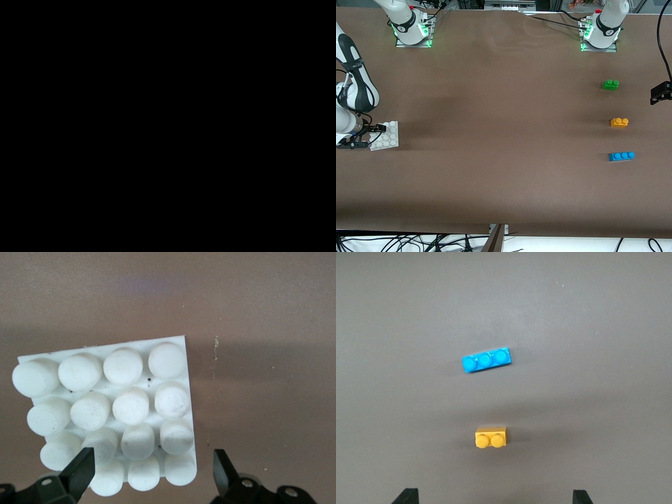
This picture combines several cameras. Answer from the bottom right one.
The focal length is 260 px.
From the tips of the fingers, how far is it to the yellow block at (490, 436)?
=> Approx. 38.0 centimetres.
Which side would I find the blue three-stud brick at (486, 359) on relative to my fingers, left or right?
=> Left.
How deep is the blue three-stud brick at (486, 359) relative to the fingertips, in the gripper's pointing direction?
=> Approx. 35.3 centimetres.
